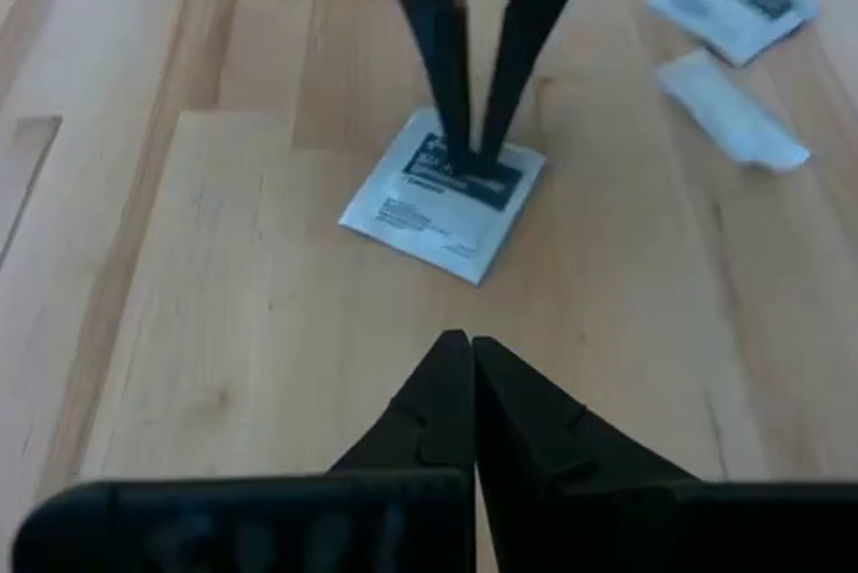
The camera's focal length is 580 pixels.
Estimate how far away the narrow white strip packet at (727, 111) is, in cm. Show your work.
Real span: about 5.8 cm
Endpoints: (676, 60), (786, 170)
Span in pixels = sqrt((786 - 676)^2 + (170 - 60)^2) = 156 px
Depth = focal length * real span / span in pixels = 580 * 5.8 / 156 = 21.6 cm
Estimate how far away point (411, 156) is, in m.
0.20
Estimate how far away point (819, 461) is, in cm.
14.5
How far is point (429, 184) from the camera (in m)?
0.19
